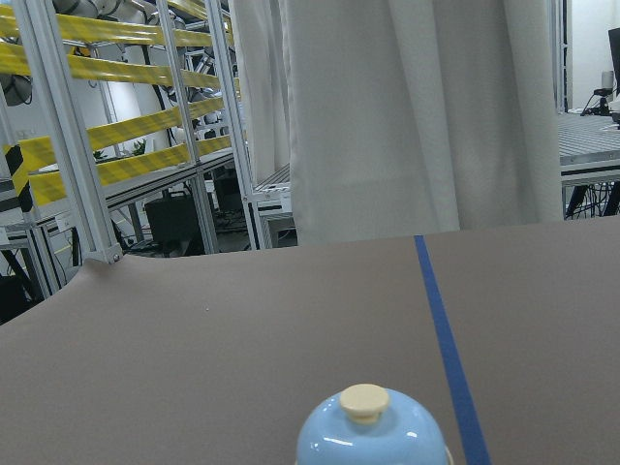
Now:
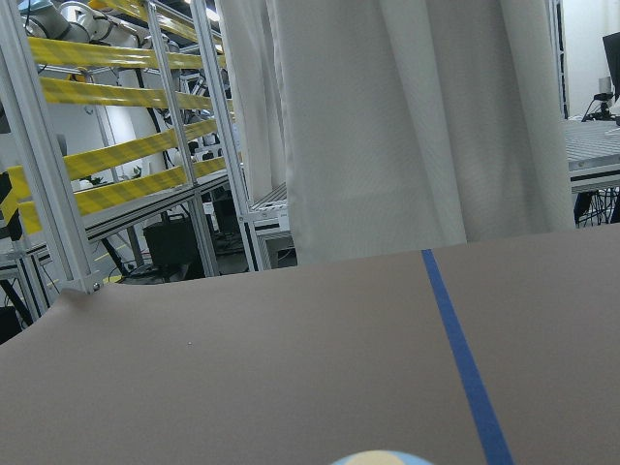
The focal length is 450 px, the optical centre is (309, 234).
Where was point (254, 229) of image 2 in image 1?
[257, 209]
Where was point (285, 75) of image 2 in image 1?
[293, 61]
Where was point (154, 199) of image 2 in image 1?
[158, 175]
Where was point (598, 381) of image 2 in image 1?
[548, 346]
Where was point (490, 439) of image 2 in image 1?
[457, 386]
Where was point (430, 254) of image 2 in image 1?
[422, 239]
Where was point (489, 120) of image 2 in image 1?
[487, 114]
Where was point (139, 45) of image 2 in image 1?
[146, 20]
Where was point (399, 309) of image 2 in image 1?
[391, 286]
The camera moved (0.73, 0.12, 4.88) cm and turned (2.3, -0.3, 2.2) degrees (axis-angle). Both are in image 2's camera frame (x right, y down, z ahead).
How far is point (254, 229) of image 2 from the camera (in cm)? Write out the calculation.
Same point in image 1: (257, 209)
Lens distortion: small
Corrected for the turn = (257, 209) rotated by (-2.3, 0.3, -2.2) degrees = (259, 229)
Parallax in x = 259 - 254 = 5 px, too small to triangulate
Depth by eye: about 109.8 cm
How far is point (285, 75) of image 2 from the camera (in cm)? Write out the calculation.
Same point in image 1: (293, 61)
Lens distortion: small
Corrected for the turn = (293, 61) rotated by (-2.3, 0.3, -2.2) degrees = (289, 82)
Parallax in y = 82 - 75 = 7 px, too small to triangulate
Depth by eye: about 99.0 cm
